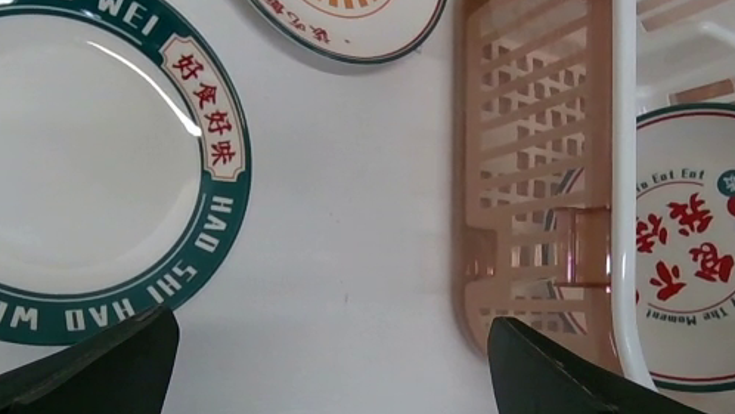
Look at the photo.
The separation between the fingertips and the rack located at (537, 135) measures 27.7 cm.
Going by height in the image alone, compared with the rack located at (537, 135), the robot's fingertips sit lower.
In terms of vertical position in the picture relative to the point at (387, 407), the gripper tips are further up.
